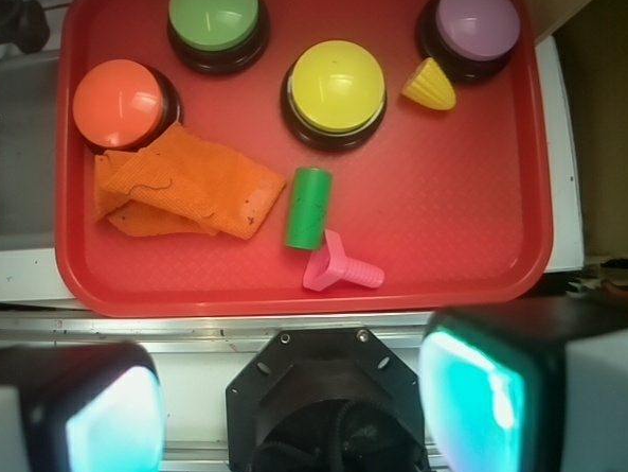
the point at column 245, row 137 z distance from camera: 11 in
depth at the point at column 33, row 314: 11 in
distance from camera to the point at column 494, row 85: 12 in
the point at column 229, row 294 range from camera: 11 in
